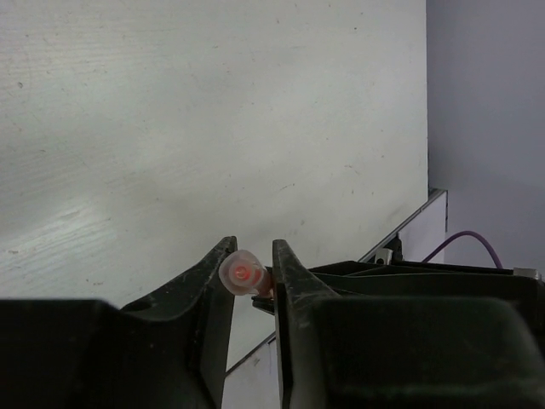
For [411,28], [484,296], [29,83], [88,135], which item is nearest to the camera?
[484,296]

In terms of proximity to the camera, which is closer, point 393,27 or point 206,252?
point 206,252

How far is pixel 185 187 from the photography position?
0.900 feet

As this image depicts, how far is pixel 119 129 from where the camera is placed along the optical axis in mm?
232

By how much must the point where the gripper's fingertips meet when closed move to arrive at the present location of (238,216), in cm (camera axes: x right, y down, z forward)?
(-2.1, -0.9, 16.8)

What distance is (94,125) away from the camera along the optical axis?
0.725 ft

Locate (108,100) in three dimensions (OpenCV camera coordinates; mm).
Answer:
(-106, -73, 224)

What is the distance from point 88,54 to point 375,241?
0.434 meters

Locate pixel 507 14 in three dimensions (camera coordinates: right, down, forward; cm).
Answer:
(34.7, -27.7, 47.6)

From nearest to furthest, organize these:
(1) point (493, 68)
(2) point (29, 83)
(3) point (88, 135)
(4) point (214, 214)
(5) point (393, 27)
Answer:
(2) point (29, 83)
(3) point (88, 135)
(4) point (214, 214)
(5) point (393, 27)
(1) point (493, 68)

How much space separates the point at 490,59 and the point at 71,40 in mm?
572

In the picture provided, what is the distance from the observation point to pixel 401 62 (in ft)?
1.545

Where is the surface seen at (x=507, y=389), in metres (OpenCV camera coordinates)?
(0.021, 0.016, 0.029)

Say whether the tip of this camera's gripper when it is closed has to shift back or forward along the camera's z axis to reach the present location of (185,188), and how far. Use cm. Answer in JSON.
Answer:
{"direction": "forward", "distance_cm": 12.5}

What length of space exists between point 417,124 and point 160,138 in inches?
17.28

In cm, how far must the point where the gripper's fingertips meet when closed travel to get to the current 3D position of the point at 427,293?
8.6

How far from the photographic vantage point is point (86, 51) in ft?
0.690

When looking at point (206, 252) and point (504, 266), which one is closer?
point (206, 252)

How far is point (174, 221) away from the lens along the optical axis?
0.895 feet

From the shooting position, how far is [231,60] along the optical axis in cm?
28.3

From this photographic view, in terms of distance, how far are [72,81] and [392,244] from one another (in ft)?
1.561

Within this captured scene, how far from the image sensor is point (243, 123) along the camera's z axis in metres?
0.303

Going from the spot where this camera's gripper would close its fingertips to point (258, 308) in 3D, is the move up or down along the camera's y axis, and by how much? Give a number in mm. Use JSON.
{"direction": "down", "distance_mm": 35}

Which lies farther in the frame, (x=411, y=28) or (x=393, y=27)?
(x=411, y=28)

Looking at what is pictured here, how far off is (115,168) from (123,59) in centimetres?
7.4

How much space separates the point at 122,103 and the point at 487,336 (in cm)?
24.7

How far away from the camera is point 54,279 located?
0.720ft
